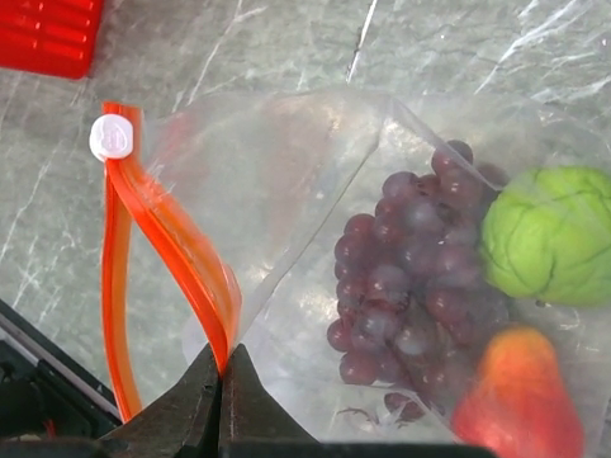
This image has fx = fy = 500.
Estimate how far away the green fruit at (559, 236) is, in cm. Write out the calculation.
True span ~ 6.8 cm
Endpoints: (559, 168), (559, 302)
Span in pixels = 302 - 168 = 134 px
Depth = focal length * true span / span in pixels = 500 * 6.8 / 134 = 25.4 cm
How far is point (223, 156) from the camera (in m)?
0.422
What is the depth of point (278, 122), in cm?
37.7
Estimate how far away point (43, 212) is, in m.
0.545
